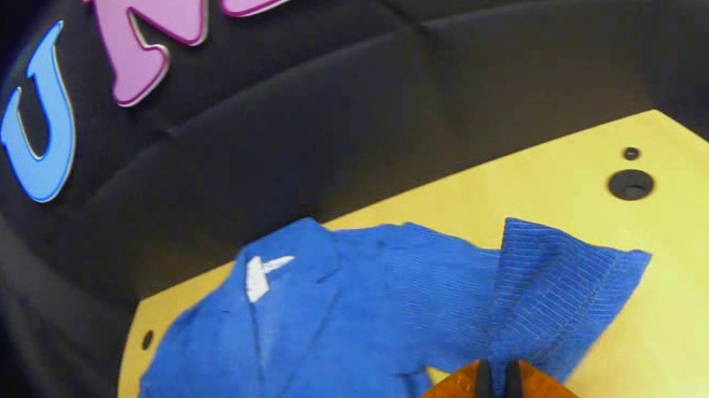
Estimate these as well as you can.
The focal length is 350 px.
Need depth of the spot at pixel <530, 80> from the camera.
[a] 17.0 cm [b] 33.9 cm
[b] 33.9 cm

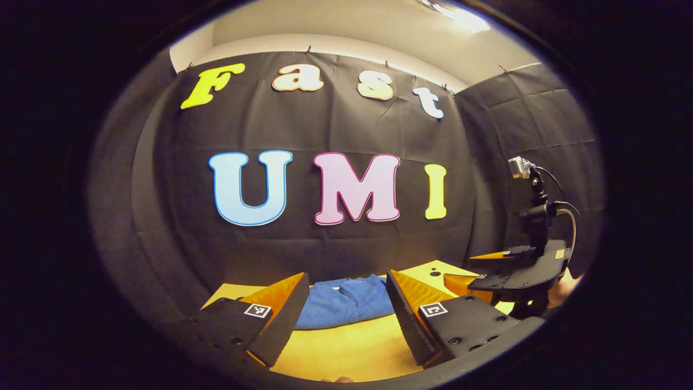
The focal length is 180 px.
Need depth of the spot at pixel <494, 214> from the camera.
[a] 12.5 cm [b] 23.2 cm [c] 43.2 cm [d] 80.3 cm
[d] 80.3 cm

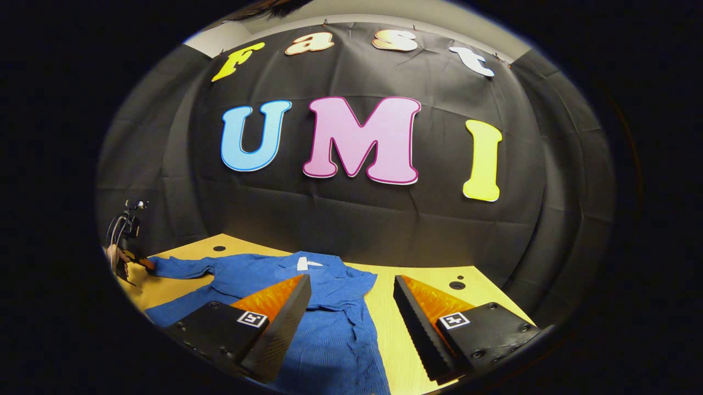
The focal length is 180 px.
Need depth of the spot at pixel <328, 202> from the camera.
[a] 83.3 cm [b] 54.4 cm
[b] 54.4 cm

